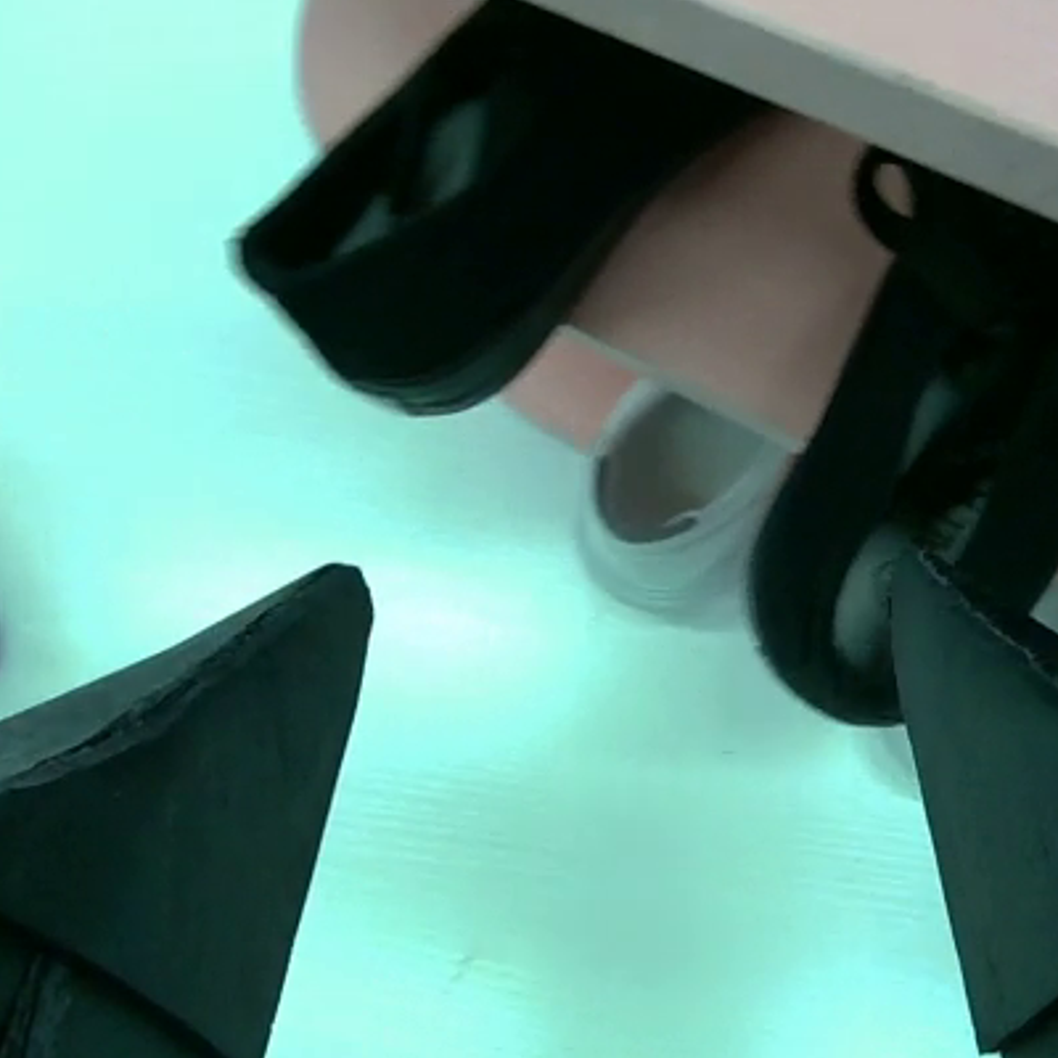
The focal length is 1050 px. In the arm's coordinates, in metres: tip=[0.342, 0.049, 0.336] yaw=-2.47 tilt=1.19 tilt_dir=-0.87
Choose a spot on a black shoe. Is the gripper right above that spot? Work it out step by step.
Black shoe: at (456, 223)
Spot straight below the gripper: (711, 714)
Error right in the picture ~ -0.046 m
Error up in the picture ~ 0.093 m
Picture right, in the arm's axes = (cos(yaw), sin(yaw)) = (cos(-2.47), sin(-2.47)) = (-0.783, -0.622)
Picture up, in the arm's axes = (-sin(yaw), cos(yaw)) = (0.622, -0.783)
Move = error right * picture right + error up * picture up = -0.046 * (-0.783, -0.622) + 0.093 * (0.622, -0.783) = (0.094, -0.044) m
Goal = tip + move = (0.342, 0.049) + (0.094, -0.044) = (0.436, 0.005) m
Distance to move = sqrt(0.094**2 + (-0.044)**2) = 0.104 m
Lined up (within 0.02 m)? 0.104 >= 0.02, so no
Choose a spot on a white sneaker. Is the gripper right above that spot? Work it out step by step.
White sneaker: at (686, 480)
Spot straight below the gripper: (711, 714)
Error right in the picture ~ -0.003 m
Error up in the picture ~ 0.073 m
Picture right, in the arm's axes = (cos(yaw), sin(yaw)) = (cos(-2.47), sin(-2.47)) = (-0.783, -0.622)
Picture up, in the arm's axes = (-sin(yaw), cos(yaw)) = (0.622, -0.783)
Move = error right * picture right + error up * picture up = -0.003 * (-0.783, -0.622) + 0.073 * (0.622, -0.783) = (0.048, -0.055) m
Goal = tip + move = (0.342, 0.049) + (0.048, -0.055) = (0.390, -0.006) m
Distance to move = sqrt(0.048**2 + (-0.055)**2) = 0.073 m
Lined up (within 0.02 m)? 0.073 >= 0.02, so no
